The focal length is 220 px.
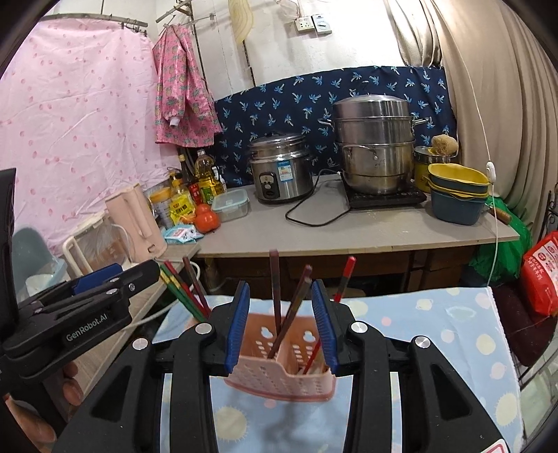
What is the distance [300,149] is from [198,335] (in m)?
0.810

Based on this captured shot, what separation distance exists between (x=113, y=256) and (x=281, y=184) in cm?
62.9

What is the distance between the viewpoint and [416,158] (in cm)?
70.3

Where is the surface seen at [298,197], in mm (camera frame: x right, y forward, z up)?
(69, 849, 147)

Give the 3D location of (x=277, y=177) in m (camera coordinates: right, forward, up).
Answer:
(-0.010, 0.786, 0.211)

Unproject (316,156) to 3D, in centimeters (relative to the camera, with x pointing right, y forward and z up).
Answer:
(18.1, 102.4, 39.1)

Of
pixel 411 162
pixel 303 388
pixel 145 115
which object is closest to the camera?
pixel 303 388

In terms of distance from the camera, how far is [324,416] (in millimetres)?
223

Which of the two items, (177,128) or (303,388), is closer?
(303,388)

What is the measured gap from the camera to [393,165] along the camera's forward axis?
1.944 feet

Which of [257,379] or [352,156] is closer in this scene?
[257,379]

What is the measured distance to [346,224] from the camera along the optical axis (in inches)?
24.87

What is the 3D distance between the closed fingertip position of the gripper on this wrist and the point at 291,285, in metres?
0.710

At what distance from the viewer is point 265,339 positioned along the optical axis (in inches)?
11.14

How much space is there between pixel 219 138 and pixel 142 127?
0.432 meters

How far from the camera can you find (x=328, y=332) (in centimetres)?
8.0

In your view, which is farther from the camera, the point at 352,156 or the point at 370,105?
the point at 352,156

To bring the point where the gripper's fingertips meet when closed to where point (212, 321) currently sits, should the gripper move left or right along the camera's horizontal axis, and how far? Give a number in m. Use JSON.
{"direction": "left", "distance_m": 0.031}

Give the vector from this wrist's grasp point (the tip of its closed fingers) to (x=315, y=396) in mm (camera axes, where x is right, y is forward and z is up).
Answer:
(48, 114, -195)

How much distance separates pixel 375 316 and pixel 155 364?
0.392 metres

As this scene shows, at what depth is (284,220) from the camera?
733 mm

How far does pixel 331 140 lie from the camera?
955 millimetres

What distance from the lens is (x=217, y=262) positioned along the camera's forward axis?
32.64 inches

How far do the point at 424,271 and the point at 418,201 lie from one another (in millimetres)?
256

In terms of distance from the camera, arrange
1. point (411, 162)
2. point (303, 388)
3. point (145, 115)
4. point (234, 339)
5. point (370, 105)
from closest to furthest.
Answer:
point (234, 339)
point (303, 388)
point (370, 105)
point (411, 162)
point (145, 115)

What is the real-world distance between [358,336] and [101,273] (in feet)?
0.690

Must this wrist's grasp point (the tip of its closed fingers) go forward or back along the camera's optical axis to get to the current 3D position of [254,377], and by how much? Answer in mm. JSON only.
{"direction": "forward", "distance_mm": 104}
